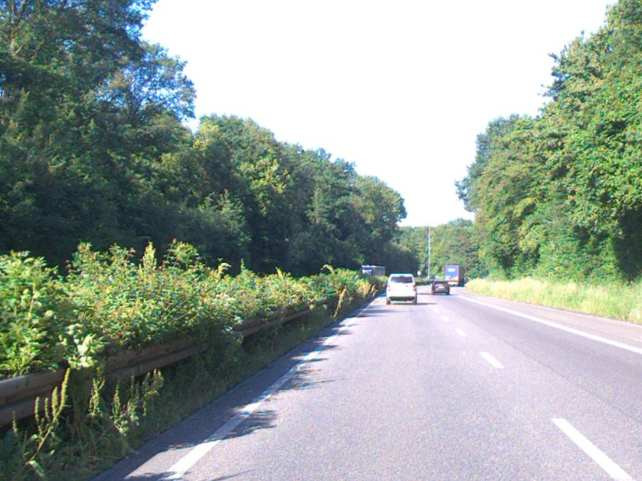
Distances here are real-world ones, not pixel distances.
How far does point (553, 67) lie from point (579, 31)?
19.8 ft

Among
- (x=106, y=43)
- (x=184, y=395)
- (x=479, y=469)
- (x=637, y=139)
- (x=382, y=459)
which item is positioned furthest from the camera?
(x=106, y=43)

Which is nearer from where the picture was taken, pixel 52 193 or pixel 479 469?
pixel 479 469

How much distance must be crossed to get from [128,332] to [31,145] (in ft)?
166

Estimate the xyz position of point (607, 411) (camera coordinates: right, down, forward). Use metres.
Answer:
(3.30, 1.88, 13.40)

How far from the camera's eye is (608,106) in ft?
170

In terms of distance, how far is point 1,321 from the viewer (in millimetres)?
9458

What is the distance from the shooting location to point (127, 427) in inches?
396

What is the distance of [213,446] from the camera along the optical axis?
10.6 m

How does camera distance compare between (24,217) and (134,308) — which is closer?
(134,308)

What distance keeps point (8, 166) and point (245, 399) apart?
45.9 m

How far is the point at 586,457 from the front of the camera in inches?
394

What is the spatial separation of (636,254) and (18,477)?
5706 centimetres

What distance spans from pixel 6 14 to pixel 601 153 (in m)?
31.6

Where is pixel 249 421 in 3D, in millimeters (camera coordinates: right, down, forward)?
(-745, 1817, 12530)

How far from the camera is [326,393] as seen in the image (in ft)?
50.1

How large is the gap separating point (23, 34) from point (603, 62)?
35694 millimetres

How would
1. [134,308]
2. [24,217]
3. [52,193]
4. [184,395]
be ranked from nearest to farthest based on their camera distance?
[134,308]
[184,395]
[24,217]
[52,193]

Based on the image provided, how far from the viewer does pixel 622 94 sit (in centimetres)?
5351

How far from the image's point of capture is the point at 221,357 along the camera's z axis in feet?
57.6

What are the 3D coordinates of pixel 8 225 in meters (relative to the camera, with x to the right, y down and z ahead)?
(-14.60, -0.68, 57.44)

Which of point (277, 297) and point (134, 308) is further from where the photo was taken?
point (277, 297)

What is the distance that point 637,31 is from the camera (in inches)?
2319
